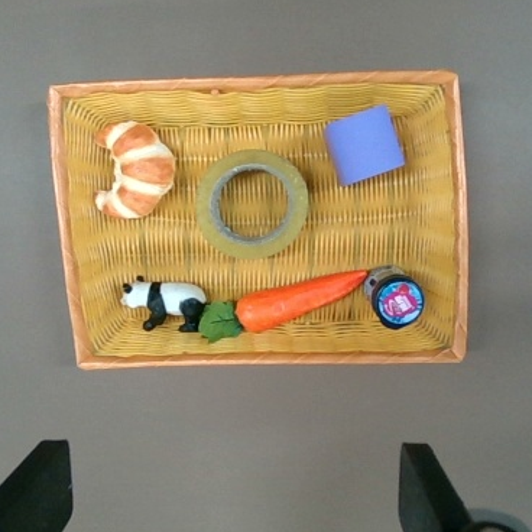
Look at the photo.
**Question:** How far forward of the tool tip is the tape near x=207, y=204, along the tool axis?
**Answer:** 40.4 cm

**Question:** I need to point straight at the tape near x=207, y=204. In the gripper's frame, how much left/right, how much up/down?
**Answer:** left by 5.3 cm, up by 8.7 cm

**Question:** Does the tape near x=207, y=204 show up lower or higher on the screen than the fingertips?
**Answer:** higher

